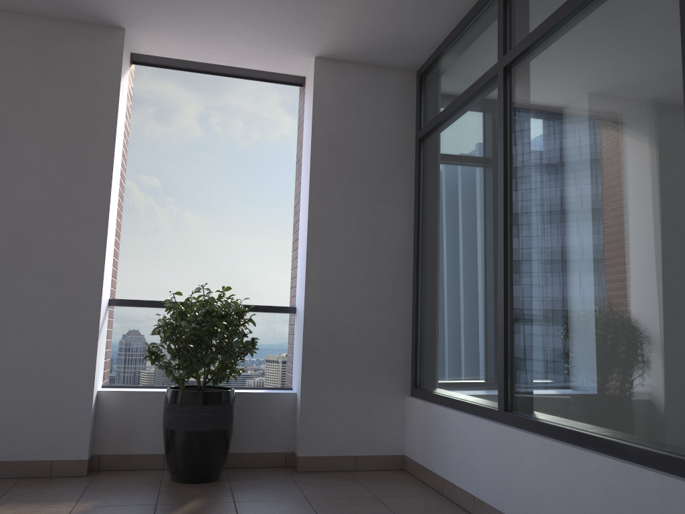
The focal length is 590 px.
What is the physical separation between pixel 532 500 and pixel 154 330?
7.41 ft

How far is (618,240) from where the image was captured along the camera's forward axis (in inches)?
88.5

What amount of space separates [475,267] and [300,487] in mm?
1664

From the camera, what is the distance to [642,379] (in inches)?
81.9

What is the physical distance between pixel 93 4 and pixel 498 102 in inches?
101

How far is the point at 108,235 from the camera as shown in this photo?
151 inches

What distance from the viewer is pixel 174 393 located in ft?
11.7

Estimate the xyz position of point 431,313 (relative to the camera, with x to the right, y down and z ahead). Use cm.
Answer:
(59, 38, 398)

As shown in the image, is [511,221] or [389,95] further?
[389,95]

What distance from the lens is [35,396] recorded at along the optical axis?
3599mm

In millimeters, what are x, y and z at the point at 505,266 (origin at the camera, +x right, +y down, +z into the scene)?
(831, 46, 3027)

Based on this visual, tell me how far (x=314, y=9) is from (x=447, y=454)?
2.80m

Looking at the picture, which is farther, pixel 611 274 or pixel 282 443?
pixel 282 443

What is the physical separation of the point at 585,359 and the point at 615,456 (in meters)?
0.39

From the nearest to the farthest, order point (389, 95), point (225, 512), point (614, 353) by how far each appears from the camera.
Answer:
point (614, 353) < point (225, 512) < point (389, 95)

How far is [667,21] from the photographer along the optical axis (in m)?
2.08

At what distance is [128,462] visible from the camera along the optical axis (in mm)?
3820

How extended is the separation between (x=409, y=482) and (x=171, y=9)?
10.9 ft

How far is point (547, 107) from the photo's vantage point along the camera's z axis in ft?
9.10

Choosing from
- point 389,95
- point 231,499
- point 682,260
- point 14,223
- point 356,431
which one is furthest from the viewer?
point 389,95

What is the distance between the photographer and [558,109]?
8.81 ft

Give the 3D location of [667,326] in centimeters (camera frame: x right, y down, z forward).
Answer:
(109, 23, 198)
